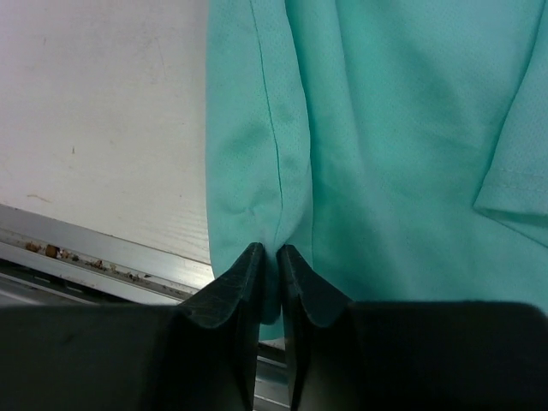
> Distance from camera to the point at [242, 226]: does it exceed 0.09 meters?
Yes.
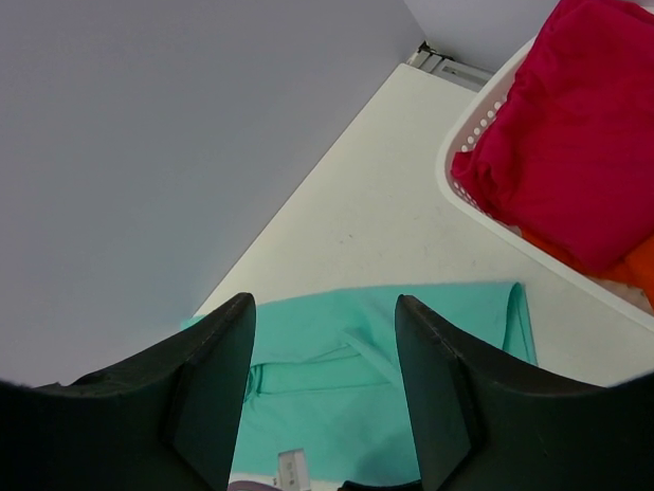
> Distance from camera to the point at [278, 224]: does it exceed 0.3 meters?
Yes.
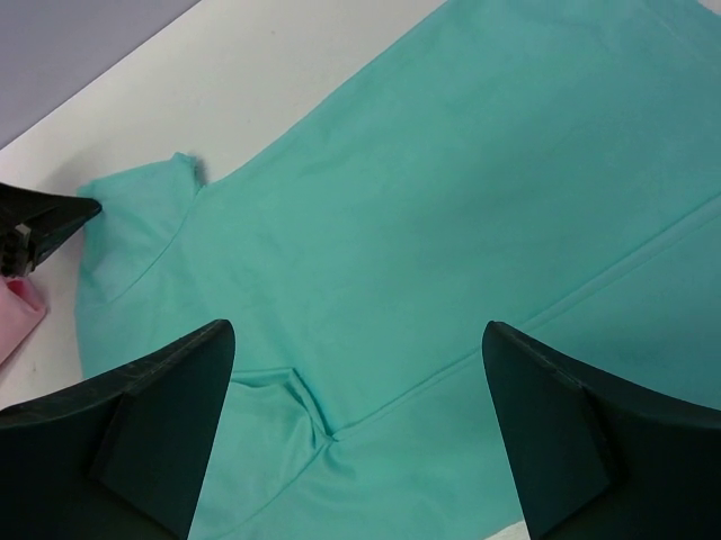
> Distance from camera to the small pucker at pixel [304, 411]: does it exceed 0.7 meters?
No.
